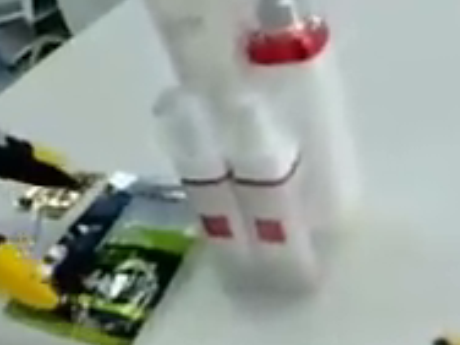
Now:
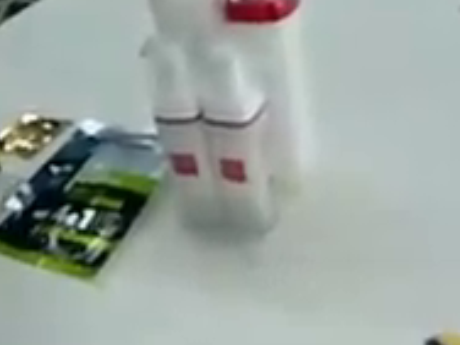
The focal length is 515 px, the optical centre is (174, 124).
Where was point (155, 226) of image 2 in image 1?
[191, 291]
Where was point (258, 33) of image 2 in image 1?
[285, 75]
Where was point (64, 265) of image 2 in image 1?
[97, 336]
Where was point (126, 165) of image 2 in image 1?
[158, 221]
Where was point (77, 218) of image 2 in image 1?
[108, 284]
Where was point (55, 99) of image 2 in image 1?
[83, 150]
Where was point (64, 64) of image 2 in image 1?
[92, 112]
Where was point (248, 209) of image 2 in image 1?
[289, 268]
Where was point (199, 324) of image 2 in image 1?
out of view
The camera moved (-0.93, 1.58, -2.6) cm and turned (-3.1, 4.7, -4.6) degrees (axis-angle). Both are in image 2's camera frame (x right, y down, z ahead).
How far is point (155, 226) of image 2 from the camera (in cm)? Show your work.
Match in image 1: (191, 291)
Lens distortion: too large to triangulate
Depth by eye ~ 32.6 cm
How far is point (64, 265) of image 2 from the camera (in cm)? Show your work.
Match in image 1: (97, 336)
Lens distortion: too large to triangulate
Depth by eye ~ 31.1 cm
